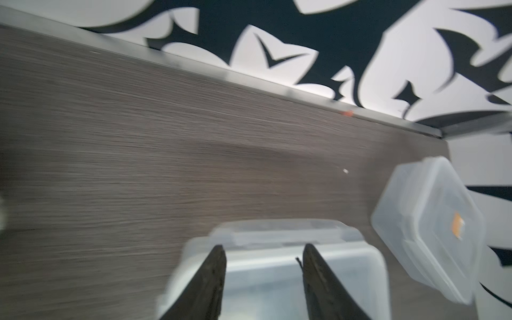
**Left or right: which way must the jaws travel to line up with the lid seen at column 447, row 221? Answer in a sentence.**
The lid seen at column 447, row 221 is positioned to the gripper's right.

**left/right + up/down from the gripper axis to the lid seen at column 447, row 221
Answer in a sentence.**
The sideways and vertical offset from the gripper's axis to the lid seen at column 447, row 221 is 313 mm to the right and 143 mm down.

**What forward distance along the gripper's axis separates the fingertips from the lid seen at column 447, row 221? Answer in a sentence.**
Only counting the approach direction, the lid seen at column 447, row 221 is forward of the fingertip plane by 156 mm.

